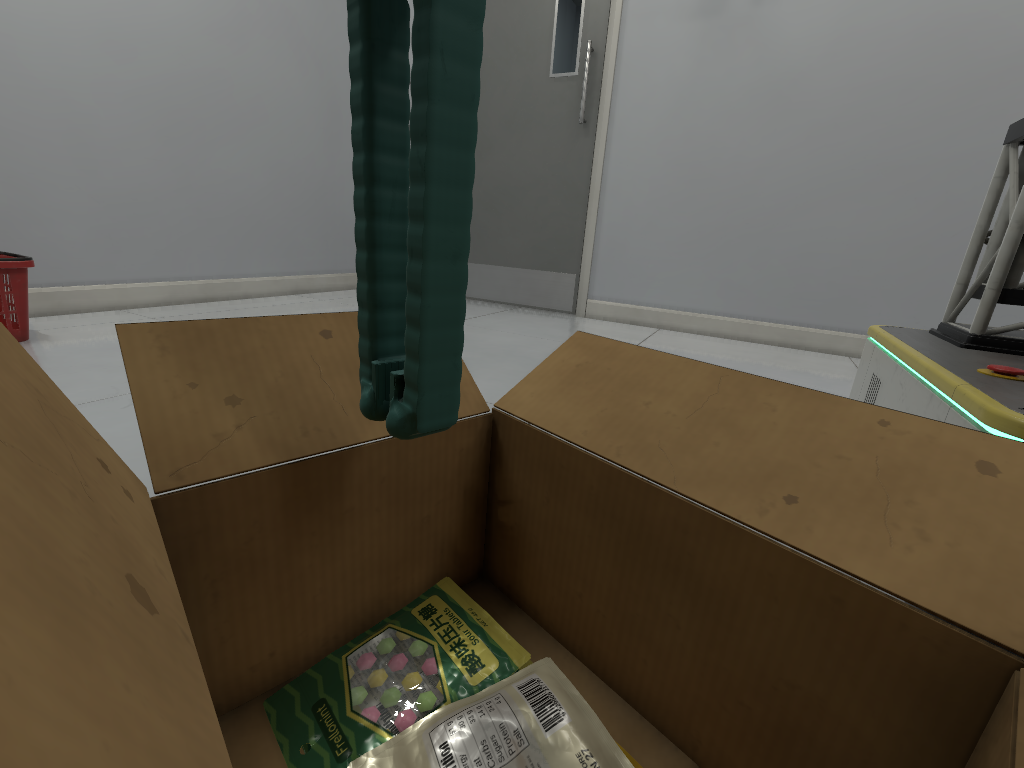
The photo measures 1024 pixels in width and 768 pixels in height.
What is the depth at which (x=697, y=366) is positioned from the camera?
44.8 cm

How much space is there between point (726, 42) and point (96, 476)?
2.536m

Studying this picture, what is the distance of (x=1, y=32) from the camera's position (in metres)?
1.457

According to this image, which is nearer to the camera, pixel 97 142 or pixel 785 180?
pixel 97 142

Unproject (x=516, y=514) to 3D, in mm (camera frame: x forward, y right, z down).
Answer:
(496, 5, 138)

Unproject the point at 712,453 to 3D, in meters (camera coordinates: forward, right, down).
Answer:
(0.366, 0.156, 0.054)

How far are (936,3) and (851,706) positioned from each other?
8.033ft

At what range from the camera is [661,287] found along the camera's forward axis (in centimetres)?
231.9

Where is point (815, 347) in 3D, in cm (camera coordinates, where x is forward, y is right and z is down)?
(206.9, 133.9, -16.1)

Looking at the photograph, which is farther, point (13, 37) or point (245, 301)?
point (245, 301)

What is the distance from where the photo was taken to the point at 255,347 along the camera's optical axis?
404 millimetres

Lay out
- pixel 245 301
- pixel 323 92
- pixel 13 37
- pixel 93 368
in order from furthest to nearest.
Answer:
pixel 323 92 > pixel 245 301 > pixel 13 37 > pixel 93 368

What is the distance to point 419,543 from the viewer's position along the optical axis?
478 mm

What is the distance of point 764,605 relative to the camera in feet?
1.027

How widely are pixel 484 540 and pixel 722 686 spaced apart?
0.277m

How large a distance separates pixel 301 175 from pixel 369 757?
8.918 ft

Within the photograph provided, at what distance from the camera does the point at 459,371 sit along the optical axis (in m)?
0.306

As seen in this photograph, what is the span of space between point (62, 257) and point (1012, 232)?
2.561 metres

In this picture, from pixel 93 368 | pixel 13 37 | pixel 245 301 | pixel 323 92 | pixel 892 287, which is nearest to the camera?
pixel 93 368

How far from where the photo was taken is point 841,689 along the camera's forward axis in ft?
0.937

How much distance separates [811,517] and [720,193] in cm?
216.6

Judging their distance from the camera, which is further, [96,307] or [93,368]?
[96,307]

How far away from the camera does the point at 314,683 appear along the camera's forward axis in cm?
40.2
